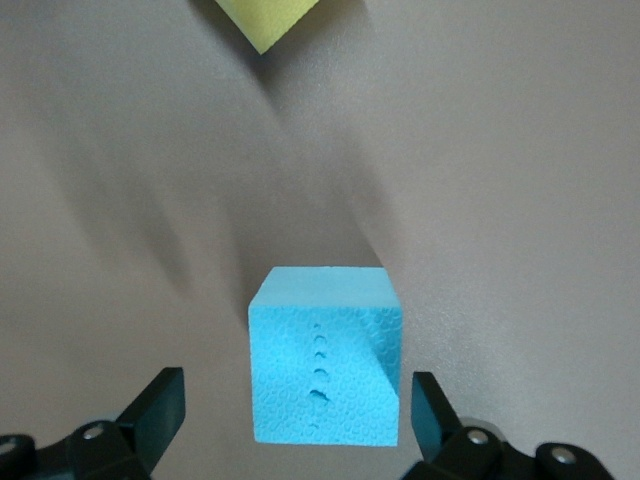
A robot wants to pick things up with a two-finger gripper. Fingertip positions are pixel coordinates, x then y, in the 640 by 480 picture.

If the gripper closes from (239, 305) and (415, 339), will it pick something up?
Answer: Yes

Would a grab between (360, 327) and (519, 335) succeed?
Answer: No

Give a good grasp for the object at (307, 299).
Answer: [[243, 342], [414, 344]]

